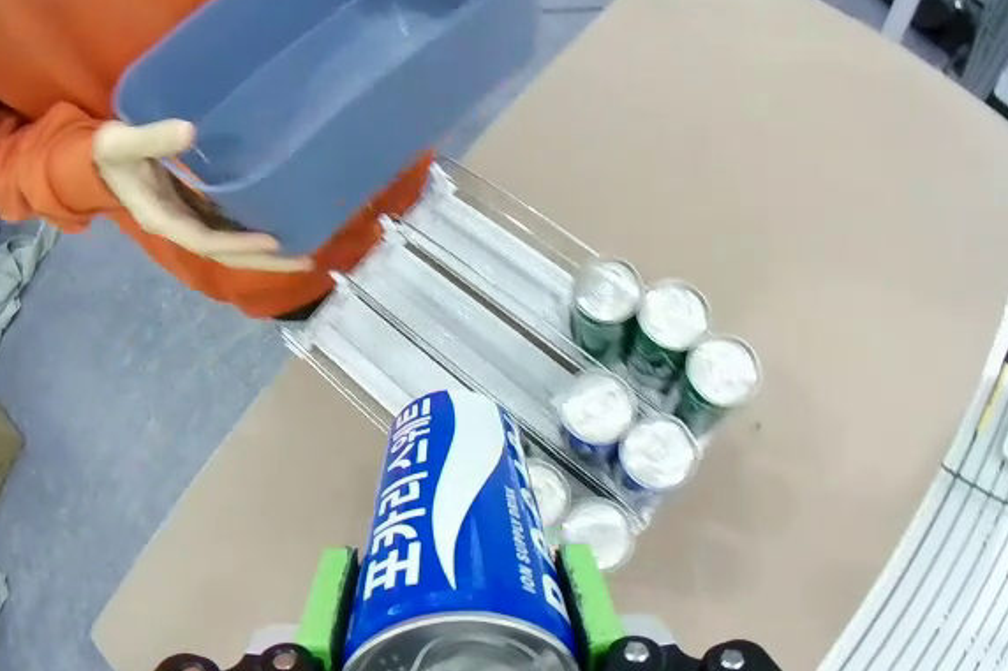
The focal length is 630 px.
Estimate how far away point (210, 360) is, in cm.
169.3
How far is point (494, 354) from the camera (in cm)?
59.4
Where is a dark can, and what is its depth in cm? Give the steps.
Position in the image: (608, 286)
Edge pixels: (573, 300), (632, 317)
Apparent size = sqrt((632 - 573)**2 + (317 - 300)**2) = 61 px
True size ~ 4.5 cm
Depth = focal length * true size / apparent size = 630 * 4.5 / 61 = 46.5 cm
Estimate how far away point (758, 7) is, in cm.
65.3
